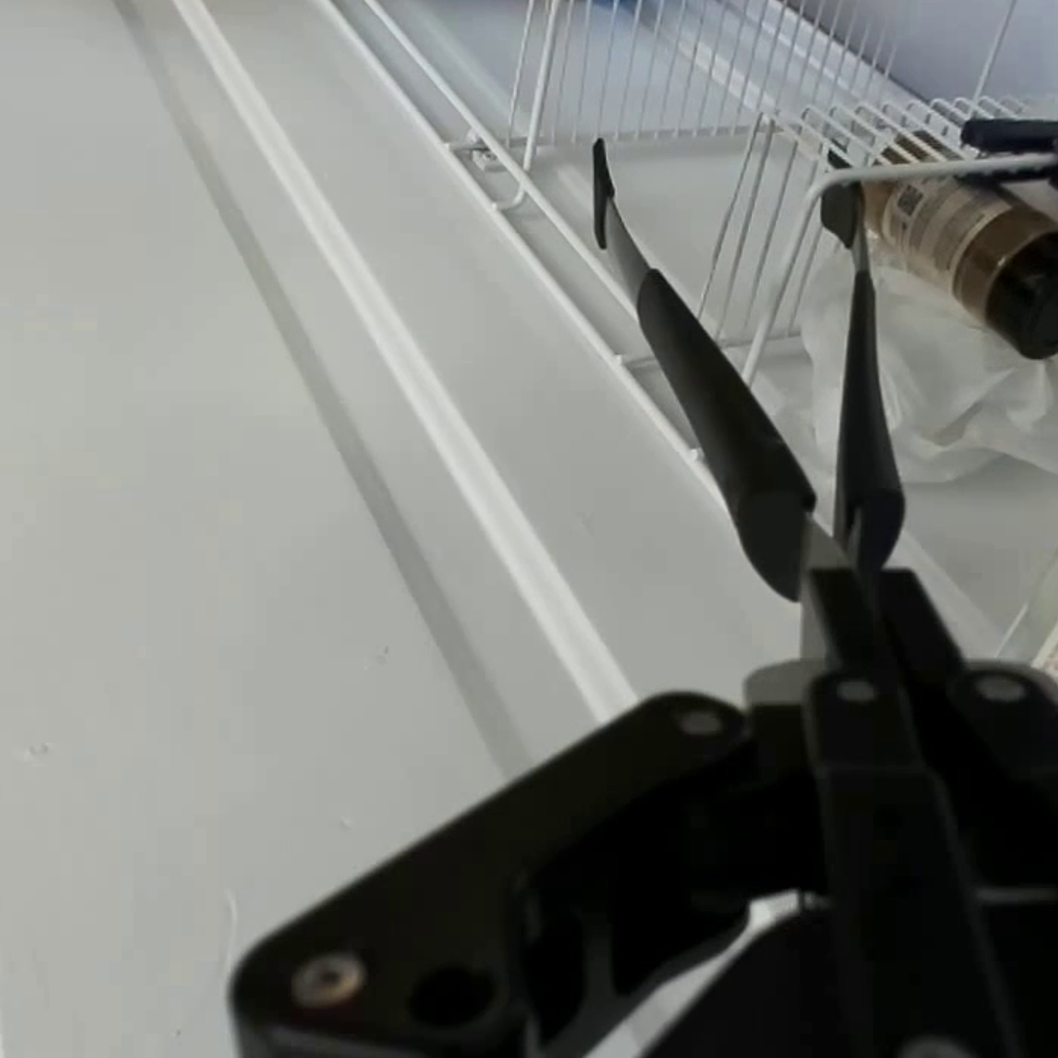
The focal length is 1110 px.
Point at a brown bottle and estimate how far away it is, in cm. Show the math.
Location: (981, 244)
Opposite edges: (949, 292), (1017, 201)
Size in the image = √((1017 − 949)² + (292 − 201)²) = 114 px
Real size ≈ 4.0 cm
Distance from the camera = focal length × real size / size in the image = 1110 × 4.0 / 114 = 38.9 cm
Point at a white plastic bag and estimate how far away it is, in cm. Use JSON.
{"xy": [981, 403], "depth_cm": 43.4}
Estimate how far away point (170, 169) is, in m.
0.533
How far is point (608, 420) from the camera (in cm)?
44.5
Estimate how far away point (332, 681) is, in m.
0.333
